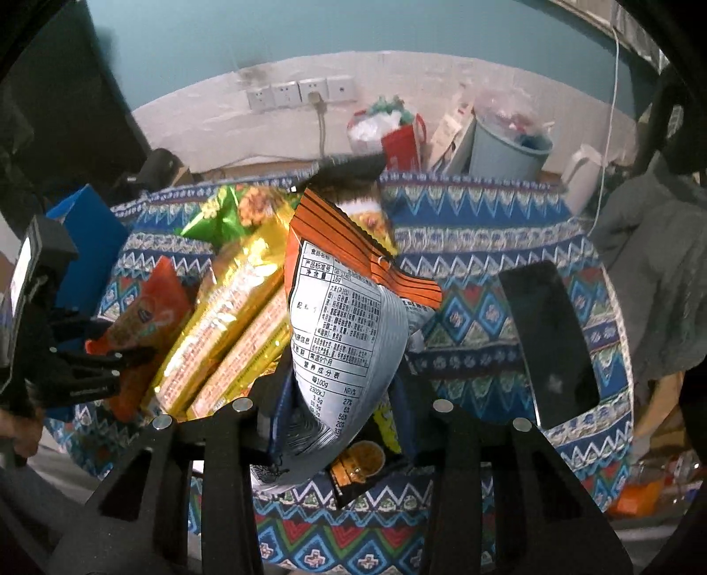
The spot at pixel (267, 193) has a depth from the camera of 24.2 centimetres.
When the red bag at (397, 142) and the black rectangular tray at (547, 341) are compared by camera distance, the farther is the red bag.
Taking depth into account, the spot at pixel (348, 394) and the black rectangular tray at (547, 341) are 21.4 centimetres apart.
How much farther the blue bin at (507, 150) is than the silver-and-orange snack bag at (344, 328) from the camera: 43.5 centimetres.
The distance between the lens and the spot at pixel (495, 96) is 49.0 centimetres.
